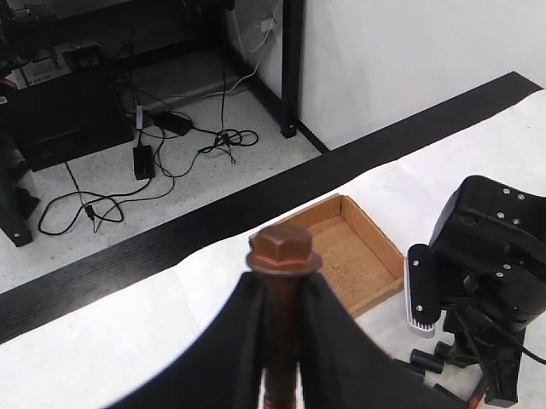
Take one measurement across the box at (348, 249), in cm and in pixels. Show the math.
Actual size ≈ 15.8 cm
Opposite edges: (314, 205), (386, 297)
Size in pixels = √((386 − 314)² + (297 − 205)²) = 117 px
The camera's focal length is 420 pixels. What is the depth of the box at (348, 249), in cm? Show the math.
Depth = focal length × actual size ÷ size in pixels = 420 × 15.8 ÷ 117 = 56.7 cm
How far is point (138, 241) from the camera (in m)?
0.608
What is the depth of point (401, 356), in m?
0.492
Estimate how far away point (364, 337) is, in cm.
8.3
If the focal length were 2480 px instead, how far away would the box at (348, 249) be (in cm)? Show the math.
Depth = focal length × actual size ÷ size in pixels = 2480 × 15.8 ÷ 117 = 334.9 cm
